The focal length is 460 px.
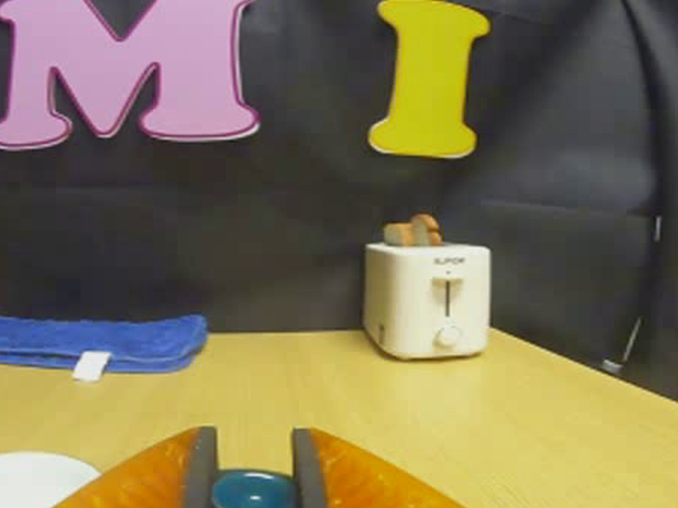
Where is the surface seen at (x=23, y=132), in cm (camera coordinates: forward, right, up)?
(48.2, -40.7, 19.5)

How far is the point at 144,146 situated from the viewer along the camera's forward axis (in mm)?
543

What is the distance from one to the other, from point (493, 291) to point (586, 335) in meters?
0.244

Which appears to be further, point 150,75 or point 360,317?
point 360,317

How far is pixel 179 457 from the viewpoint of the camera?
0.372ft

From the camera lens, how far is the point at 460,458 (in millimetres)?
284

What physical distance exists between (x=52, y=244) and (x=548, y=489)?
645mm

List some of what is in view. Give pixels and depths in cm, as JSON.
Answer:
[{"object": "folded blue towel", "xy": [69, 343], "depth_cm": 48.6}, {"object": "wooden table", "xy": [569, 455], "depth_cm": 27.1}, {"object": "white toaster", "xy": [428, 299], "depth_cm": 51.1}]

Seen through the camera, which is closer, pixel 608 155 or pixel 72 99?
pixel 72 99

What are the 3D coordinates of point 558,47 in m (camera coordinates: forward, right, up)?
(0.614, 0.393, 0.392)

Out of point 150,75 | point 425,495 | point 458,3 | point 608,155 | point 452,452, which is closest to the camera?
point 425,495

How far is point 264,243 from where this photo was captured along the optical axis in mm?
626

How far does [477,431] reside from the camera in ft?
1.077

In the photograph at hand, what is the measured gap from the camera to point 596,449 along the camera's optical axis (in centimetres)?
27.4

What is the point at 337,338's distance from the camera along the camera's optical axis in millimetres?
633

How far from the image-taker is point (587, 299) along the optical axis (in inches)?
27.75

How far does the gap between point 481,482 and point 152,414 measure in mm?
271

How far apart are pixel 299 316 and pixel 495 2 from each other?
658 mm
